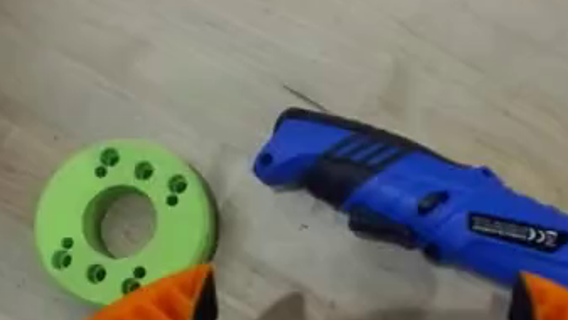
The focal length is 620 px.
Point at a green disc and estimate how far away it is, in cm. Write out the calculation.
Position in the image: (120, 167)
Opposite edges: (39, 252), (201, 180)
Apparent size = sqrt((201 - 39)**2 + (252 - 180)**2) = 177 px
Real size ~ 8.7 cm
Depth = focal length * real size / apparent size = 620 * 8.7 / 177 = 30.5 cm
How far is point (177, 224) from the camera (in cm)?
30.7
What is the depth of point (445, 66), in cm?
34.3
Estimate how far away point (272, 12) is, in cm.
34.5
